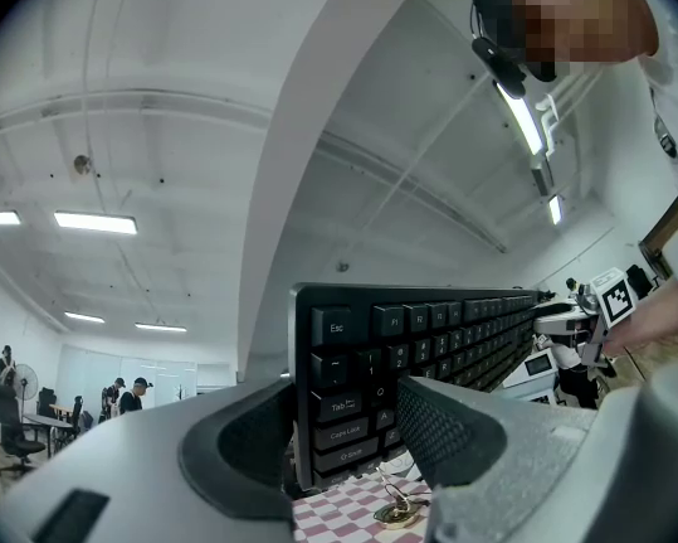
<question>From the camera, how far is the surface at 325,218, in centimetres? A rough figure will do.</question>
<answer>254cm</answer>
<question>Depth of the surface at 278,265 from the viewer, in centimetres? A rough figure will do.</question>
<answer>308cm</answer>
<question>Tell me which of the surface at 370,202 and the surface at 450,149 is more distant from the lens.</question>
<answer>the surface at 370,202</answer>
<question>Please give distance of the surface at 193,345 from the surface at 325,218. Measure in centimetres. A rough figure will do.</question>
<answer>468cm</answer>
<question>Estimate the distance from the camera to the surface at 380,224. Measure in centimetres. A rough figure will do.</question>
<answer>276cm</answer>
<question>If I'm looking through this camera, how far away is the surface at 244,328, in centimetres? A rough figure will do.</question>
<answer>219cm</answer>
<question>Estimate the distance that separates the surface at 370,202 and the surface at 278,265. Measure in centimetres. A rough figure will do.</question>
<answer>175cm</answer>
